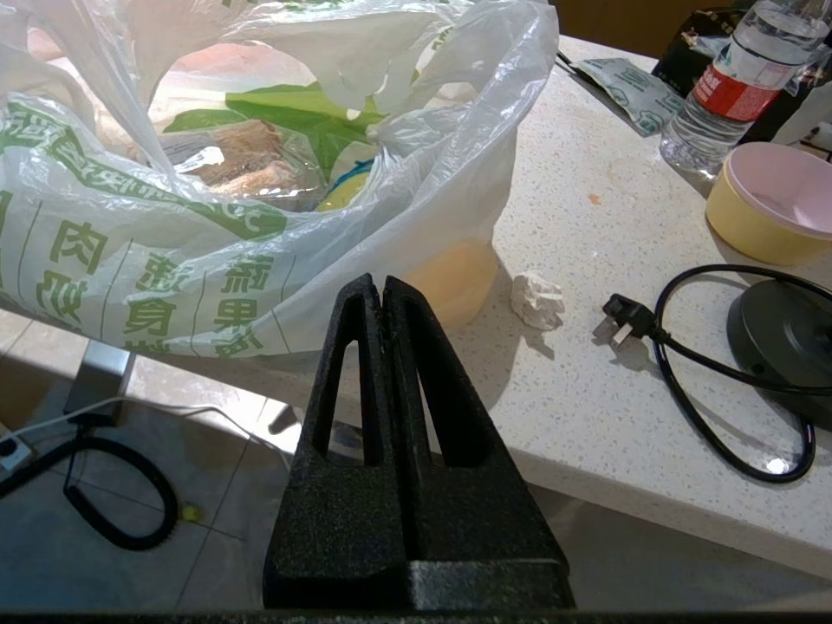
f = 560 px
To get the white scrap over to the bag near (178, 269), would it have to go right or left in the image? Left.
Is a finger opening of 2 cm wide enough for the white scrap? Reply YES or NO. NO.
